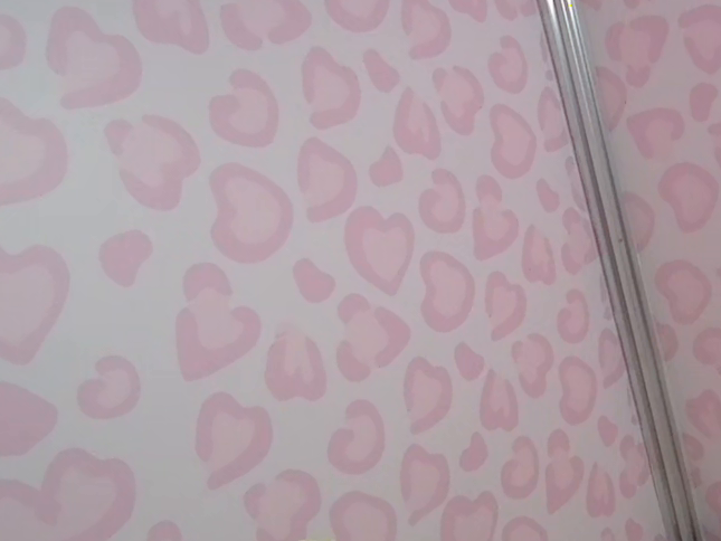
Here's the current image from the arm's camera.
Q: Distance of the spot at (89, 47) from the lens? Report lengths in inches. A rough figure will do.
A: I'd say 23 in.
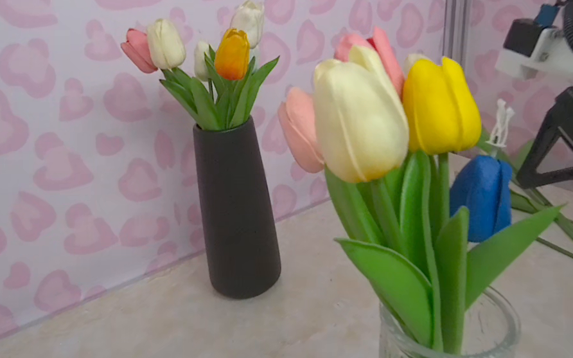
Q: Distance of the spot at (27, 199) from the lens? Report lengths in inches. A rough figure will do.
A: I'd say 21 in.
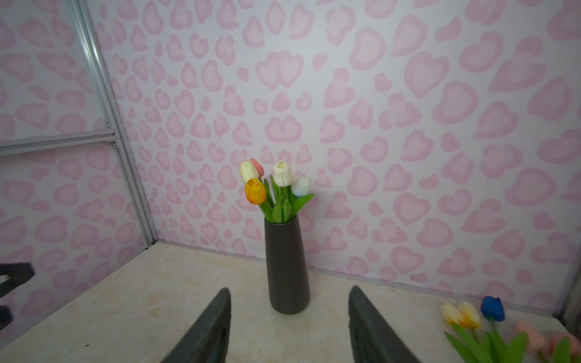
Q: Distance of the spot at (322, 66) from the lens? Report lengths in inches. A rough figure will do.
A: I'd say 18 in.
